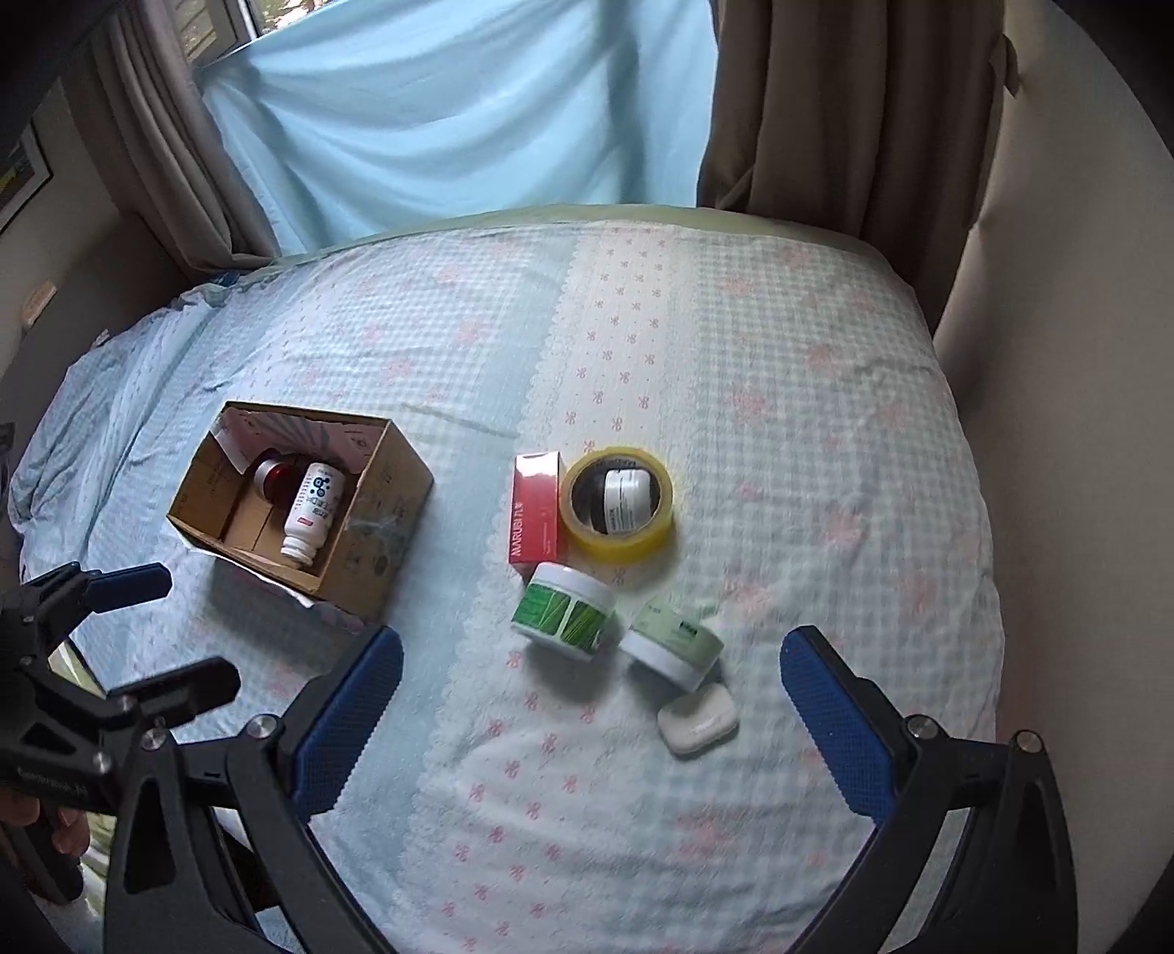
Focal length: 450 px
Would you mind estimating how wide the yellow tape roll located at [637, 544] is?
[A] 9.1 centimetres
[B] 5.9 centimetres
A
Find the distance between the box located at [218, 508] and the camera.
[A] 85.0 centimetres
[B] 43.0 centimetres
B
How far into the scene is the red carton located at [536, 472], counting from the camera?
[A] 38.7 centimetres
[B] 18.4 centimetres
A
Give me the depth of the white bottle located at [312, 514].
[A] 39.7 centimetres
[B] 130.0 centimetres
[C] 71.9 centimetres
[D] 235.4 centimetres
A
